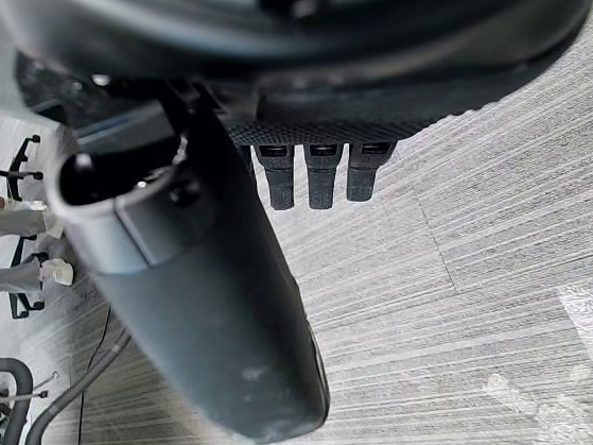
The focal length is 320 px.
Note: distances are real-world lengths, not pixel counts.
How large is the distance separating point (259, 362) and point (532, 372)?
2.108 ft

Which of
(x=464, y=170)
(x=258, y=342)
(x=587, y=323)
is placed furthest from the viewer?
(x=464, y=170)

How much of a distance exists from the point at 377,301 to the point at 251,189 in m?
0.693

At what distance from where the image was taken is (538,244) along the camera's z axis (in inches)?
21.06

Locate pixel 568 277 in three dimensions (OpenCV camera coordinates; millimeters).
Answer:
(435, 89, 504)

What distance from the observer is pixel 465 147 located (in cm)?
62.4

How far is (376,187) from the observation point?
739mm

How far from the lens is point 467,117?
2.060ft

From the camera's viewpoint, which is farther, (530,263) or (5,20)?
(530,263)

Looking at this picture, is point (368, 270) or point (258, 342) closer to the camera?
point (258, 342)

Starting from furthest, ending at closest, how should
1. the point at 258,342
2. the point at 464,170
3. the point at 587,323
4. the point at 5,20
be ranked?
the point at 464,170
the point at 587,323
the point at 258,342
the point at 5,20

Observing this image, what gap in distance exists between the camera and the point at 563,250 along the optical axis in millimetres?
512

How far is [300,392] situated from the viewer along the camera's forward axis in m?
0.079

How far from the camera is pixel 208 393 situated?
0.225ft

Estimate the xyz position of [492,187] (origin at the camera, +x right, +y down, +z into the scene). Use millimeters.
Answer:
(360, -64, 588)

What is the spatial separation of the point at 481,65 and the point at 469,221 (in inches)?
24.75

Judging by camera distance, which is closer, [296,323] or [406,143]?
[296,323]

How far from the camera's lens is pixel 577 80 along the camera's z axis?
20.56 inches

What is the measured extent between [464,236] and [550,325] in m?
0.196

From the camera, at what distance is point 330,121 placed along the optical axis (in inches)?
2.75

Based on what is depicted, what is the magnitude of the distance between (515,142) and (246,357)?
66.7 cm

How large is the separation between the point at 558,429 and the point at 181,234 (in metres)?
0.697

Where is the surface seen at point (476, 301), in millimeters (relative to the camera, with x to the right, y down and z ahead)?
(333, 146, 585)
